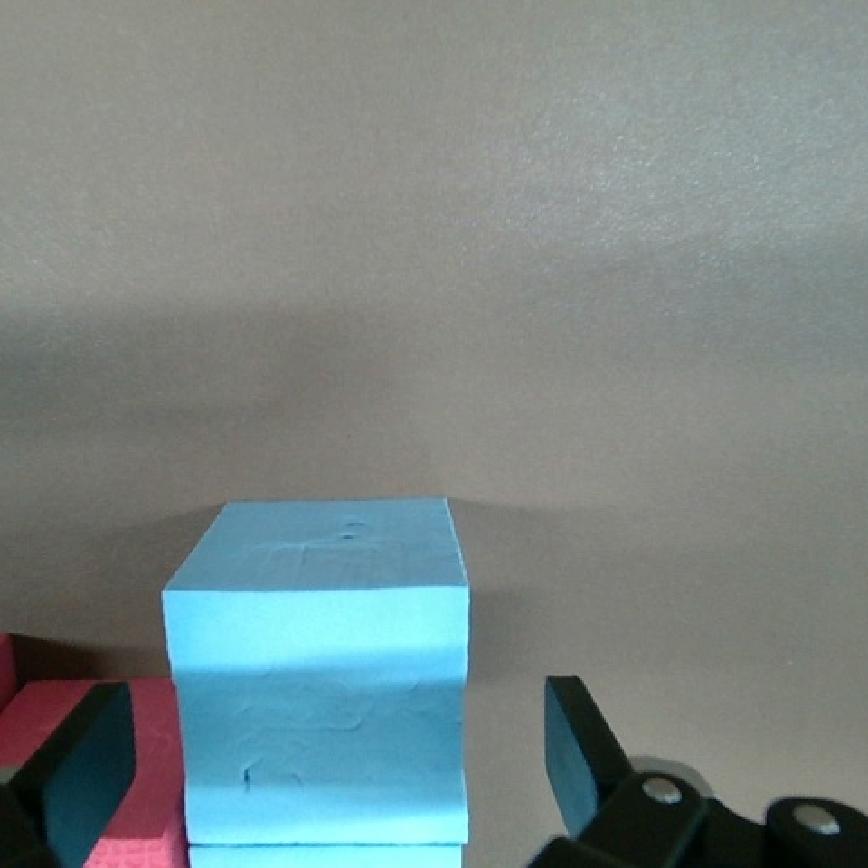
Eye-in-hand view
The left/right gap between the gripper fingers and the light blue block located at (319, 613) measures 0.3 cm left.
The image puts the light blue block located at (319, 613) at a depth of 13.9 cm.
